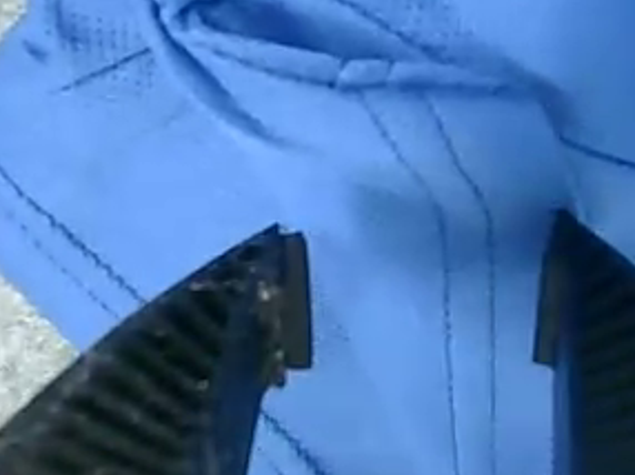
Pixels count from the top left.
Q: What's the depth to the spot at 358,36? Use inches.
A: approx. 5.0 inches
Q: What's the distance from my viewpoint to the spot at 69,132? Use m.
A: approx. 0.142 meters
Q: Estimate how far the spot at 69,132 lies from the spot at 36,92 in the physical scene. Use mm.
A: approx. 7 millimeters
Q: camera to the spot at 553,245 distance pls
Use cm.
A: approx. 12.8 centimeters
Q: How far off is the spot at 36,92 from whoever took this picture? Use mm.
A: approx. 141 millimeters
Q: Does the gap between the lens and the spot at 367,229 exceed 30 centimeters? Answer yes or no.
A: no
